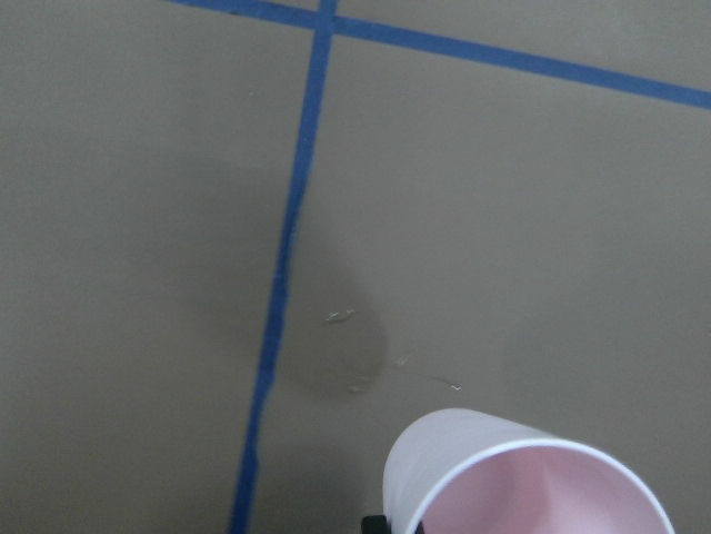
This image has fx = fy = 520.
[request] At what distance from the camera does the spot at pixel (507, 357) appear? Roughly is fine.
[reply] 29cm
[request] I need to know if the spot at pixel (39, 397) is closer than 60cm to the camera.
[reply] yes
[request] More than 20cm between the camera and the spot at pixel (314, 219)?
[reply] yes
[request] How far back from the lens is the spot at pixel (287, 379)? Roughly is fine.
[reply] 28cm
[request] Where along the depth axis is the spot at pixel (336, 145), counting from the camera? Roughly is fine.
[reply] 28cm
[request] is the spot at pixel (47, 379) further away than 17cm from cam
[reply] yes
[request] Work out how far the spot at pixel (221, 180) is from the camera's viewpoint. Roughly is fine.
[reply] 27cm
